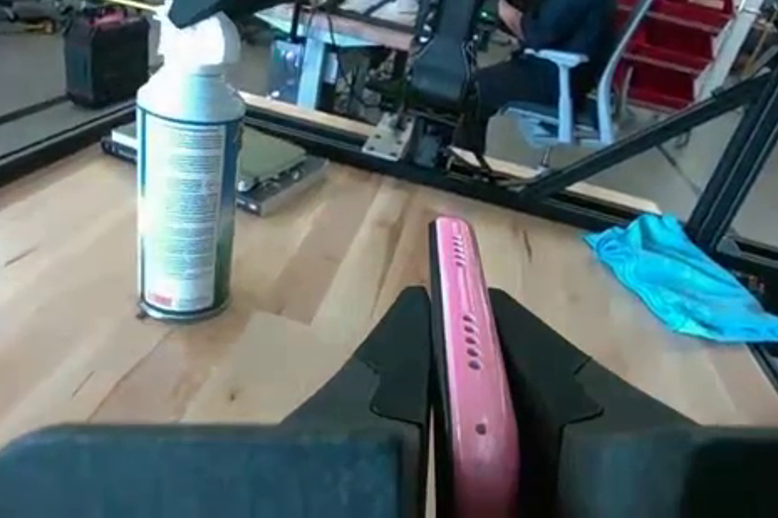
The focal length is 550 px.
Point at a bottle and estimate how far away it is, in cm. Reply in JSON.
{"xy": [190, 106], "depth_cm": 33.0}
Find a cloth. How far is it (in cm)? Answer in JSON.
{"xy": [686, 289], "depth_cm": 58.6}
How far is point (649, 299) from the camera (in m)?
0.568
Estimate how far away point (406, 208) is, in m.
0.652
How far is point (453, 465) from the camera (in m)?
0.066
